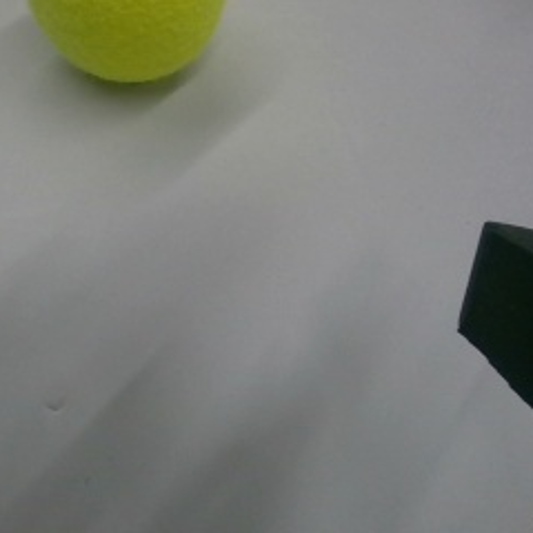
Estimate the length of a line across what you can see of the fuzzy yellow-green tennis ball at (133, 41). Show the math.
Actual size ≈ 5.0 cm
Edges: (52, 41), (207, 41)
Size in pixels = 207 - 52 = 155 px
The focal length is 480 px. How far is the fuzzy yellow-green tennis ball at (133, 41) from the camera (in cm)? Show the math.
Depth = focal length × actual size / size in pixels = 480 × 5.0 / 155 = 15.5 cm
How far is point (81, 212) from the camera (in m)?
0.15
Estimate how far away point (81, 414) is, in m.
0.13
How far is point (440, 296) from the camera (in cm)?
15.0
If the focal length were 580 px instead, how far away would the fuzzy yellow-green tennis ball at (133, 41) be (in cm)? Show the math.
Depth = focal length × actual size / size in pixels = 580 × 5.0 / 155 = 18.7 cm
